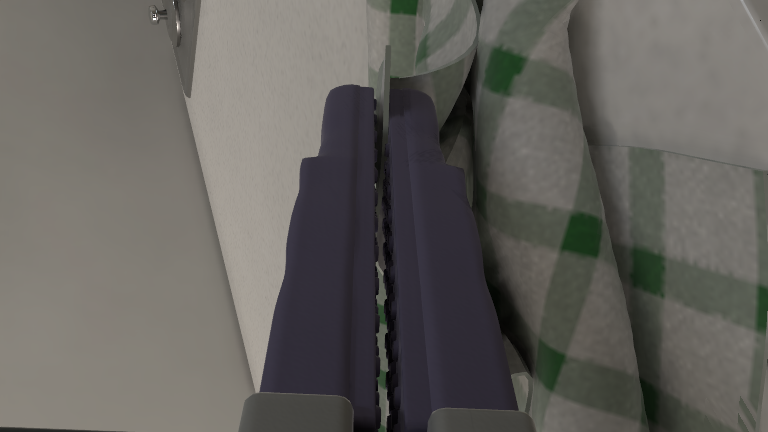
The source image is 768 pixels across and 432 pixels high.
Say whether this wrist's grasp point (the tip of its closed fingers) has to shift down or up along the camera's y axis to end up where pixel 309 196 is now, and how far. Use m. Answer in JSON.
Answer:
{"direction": "down", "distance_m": 0.021}

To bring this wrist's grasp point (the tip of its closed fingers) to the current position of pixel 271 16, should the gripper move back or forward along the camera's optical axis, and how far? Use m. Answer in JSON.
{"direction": "forward", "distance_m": 0.237}

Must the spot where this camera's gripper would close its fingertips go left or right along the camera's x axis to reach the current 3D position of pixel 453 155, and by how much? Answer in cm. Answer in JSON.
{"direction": "right", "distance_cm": 1.9}

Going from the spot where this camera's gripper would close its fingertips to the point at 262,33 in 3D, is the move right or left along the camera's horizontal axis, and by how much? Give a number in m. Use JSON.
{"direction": "left", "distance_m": 0.076}

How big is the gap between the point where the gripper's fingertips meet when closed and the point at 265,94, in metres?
0.30

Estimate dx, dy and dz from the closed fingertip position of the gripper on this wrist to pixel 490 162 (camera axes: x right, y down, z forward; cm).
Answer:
(2.7, 1.1, -0.2)

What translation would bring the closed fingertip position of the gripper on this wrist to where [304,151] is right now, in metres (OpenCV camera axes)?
(-0.045, -0.013, 0.223)

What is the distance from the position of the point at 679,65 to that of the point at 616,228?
1.65 inches

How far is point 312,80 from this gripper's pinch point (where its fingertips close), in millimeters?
198

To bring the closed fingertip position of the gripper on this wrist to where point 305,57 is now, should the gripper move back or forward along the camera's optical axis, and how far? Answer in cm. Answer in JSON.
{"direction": "forward", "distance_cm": 19.3}

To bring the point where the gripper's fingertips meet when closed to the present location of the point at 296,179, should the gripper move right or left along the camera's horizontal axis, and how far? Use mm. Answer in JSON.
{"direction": "left", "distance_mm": 52}

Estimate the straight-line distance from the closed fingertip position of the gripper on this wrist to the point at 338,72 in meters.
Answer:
0.16

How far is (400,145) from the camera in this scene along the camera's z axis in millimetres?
137

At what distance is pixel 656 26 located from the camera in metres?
0.14

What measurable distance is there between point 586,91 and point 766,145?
5.0cm

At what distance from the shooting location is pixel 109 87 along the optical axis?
74.7cm

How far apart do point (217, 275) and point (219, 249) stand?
0.095 ft

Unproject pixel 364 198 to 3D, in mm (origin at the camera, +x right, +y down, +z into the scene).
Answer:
(-3, -3, 119)

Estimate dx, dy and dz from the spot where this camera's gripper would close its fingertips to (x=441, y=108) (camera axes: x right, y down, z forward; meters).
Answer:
(0.016, -0.003, 0.005)

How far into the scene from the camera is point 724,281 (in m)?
0.14
